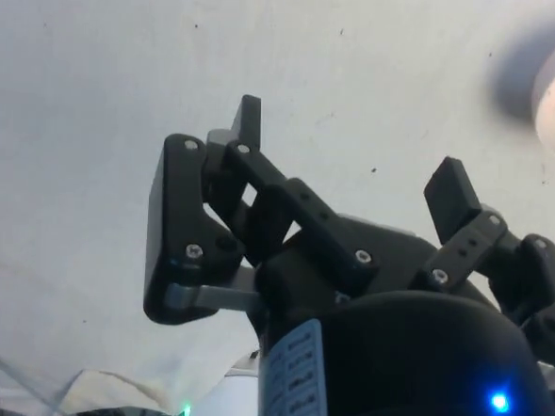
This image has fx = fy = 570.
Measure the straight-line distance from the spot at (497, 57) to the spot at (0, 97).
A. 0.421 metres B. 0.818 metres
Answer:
A
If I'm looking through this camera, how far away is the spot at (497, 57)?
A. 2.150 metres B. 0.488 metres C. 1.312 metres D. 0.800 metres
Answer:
B
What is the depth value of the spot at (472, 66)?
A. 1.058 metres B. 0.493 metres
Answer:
B
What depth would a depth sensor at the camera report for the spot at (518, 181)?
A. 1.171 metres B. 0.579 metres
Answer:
B
